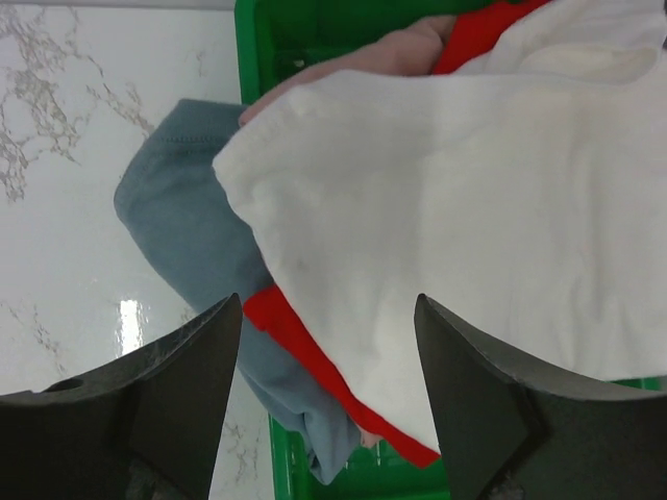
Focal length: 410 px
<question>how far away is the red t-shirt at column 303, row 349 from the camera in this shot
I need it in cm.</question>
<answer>21.4 centimetres</answer>
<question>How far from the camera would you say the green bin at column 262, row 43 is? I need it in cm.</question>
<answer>24.3 centimetres</answer>
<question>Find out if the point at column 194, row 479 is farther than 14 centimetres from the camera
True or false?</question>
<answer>False</answer>
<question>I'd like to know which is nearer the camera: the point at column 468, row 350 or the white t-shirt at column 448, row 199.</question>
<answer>The point at column 468, row 350</answer>
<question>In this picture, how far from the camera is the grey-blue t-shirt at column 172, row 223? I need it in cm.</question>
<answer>21.7 centimetres</answer>
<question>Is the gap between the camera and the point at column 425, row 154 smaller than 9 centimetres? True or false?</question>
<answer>False</answer>
